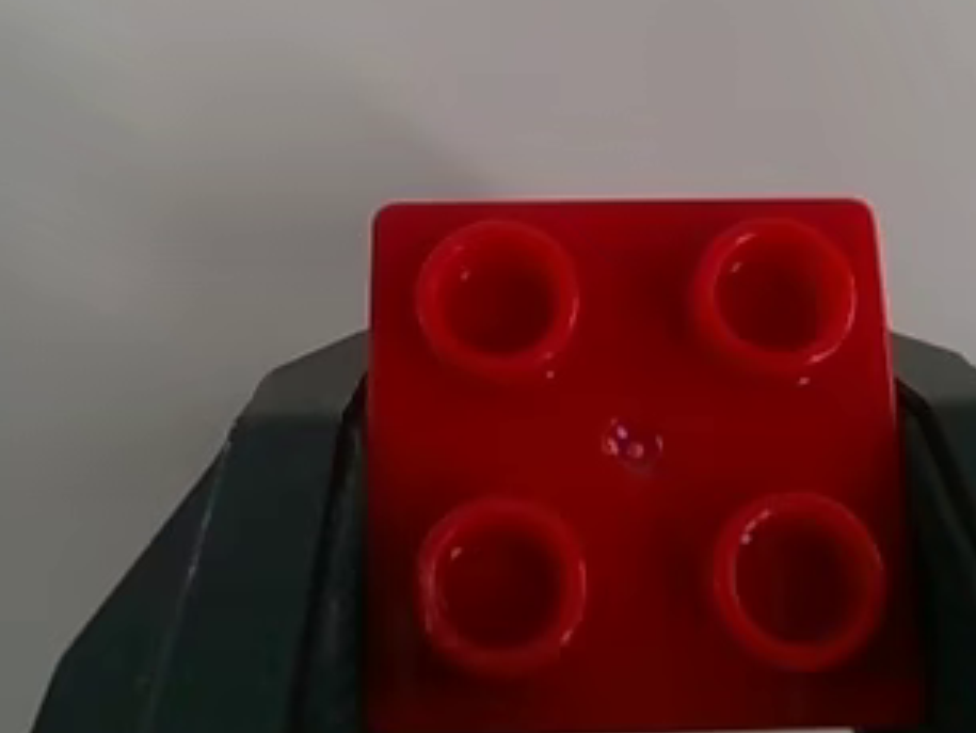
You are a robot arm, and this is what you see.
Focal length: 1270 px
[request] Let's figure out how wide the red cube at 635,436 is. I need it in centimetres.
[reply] 3.2
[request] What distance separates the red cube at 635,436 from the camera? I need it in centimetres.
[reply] 7.6
